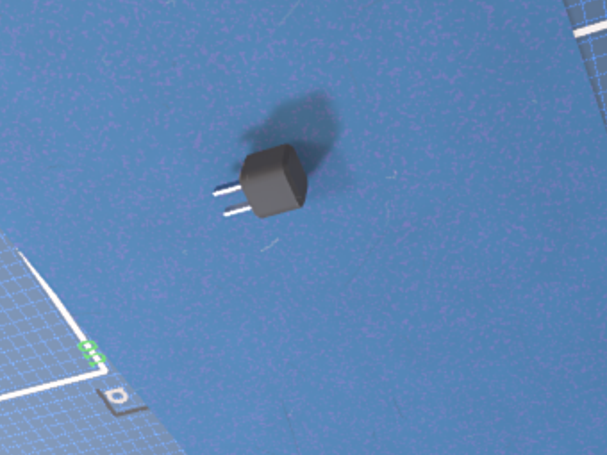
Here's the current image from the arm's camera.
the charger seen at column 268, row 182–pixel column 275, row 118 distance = 34mm
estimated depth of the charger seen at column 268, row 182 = 397mm
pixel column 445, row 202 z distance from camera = 426mm
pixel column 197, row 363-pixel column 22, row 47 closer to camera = pixel column 22, row 47
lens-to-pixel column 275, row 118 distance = 408mm
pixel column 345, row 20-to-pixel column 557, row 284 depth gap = 72mm
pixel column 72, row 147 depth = 428mm
